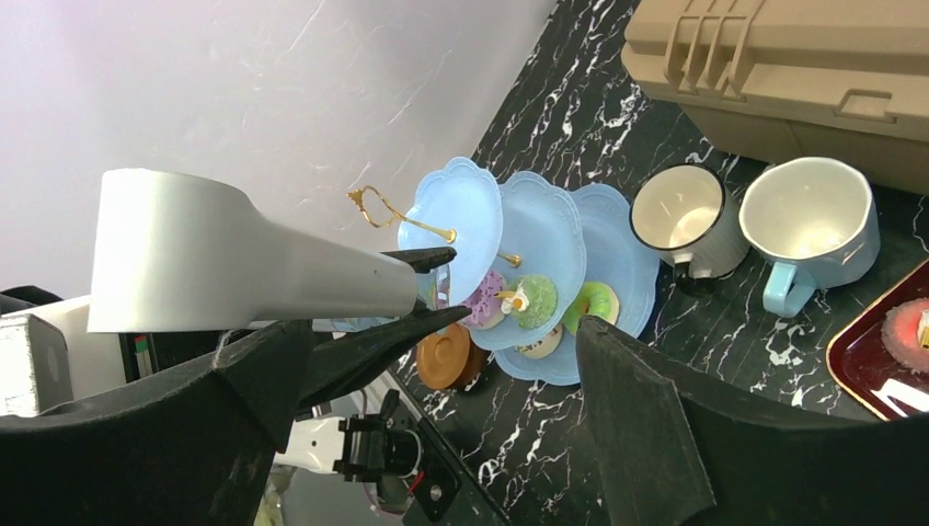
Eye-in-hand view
Q1. To group a napkin with the white mug at pixel (685,207), which side of the photo, left or right, should it be placed on?
A1. right

Q2. Should the camera swing right or left to bring the white mug at pixel (685,207) toward the centre of the view?
A2. right

